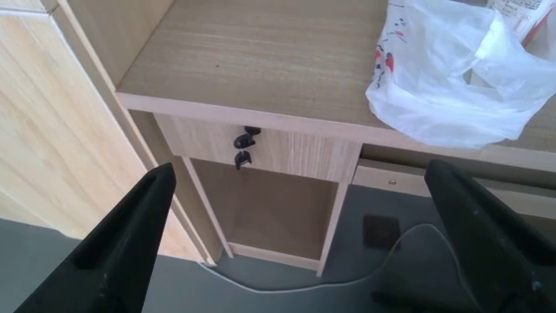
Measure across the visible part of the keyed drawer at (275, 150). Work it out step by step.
Real size ≈ 26.7 cm
Endpoints: (163, 132), (355, 163)
Apparent size = √((355 − 163)² + (163 − 132)²) = 194 px
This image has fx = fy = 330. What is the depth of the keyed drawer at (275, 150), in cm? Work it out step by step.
Depth = focal length × real size / apparent size = 330 × 26.7 / 194 = 45.4 cm
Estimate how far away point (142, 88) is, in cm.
39.2
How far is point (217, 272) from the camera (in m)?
0.945
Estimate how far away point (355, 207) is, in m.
1.036
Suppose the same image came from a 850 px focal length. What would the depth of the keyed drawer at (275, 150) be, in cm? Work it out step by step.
Depth = focal length × real size / apparent size = 850 × 26.7 / 194 = 117.0 cm
